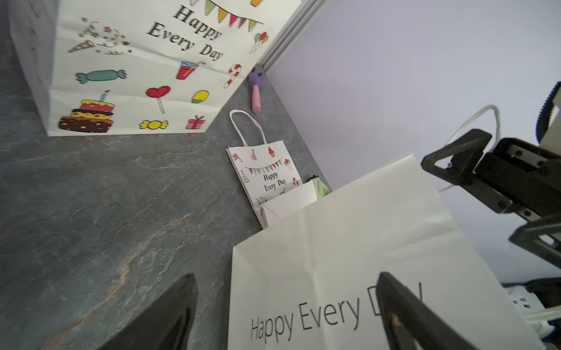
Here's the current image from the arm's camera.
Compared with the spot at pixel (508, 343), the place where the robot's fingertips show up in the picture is higher.
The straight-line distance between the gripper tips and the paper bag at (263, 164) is 0.400 m.
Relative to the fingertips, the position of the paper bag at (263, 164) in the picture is higher.
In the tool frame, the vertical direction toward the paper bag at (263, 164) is down.
